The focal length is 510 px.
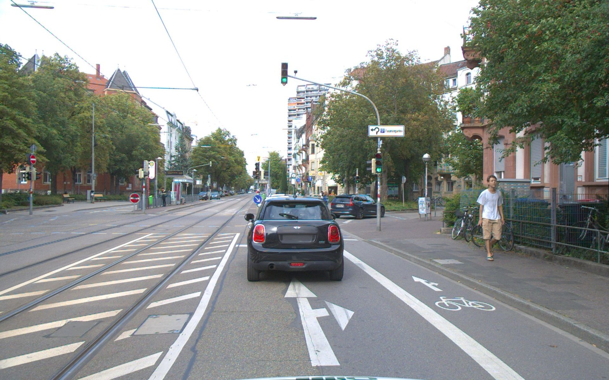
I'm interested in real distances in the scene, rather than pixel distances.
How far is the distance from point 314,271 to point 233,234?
10.8 m

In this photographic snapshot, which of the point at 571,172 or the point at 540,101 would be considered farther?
the point at 571,172

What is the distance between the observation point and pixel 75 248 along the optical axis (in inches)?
556

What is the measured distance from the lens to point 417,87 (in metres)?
42.9

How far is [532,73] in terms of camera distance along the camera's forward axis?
329 inches

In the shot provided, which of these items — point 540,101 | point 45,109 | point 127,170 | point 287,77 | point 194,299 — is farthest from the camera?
point 127,170

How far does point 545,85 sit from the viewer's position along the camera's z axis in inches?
310

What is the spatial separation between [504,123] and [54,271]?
8.69 m

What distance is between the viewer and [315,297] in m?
7.75

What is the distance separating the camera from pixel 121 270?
1021cm

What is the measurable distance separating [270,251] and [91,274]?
3987 millimetres

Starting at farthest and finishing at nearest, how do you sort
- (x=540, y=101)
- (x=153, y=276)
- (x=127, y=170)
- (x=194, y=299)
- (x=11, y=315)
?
(x=127, y=170), (x=153, y=276), (x=540, y=101), (x=194, y=299), (x=11, y=315)

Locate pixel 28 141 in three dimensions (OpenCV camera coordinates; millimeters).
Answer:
(-22285, -3423, 40646)

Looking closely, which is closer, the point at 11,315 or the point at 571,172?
the point at 11,315

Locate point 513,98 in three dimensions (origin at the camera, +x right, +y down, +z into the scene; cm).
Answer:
(354, -146, 889)

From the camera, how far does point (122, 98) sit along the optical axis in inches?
3099

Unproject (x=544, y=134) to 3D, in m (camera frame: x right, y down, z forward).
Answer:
(3.89, -0.83, 8.49)

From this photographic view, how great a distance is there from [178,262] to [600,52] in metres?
8.96

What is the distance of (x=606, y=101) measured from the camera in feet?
22.3

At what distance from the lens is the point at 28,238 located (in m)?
16.9

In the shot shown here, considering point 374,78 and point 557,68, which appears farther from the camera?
point 374,78

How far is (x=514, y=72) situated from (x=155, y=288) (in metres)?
7.30

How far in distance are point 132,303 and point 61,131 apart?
48.6 meters
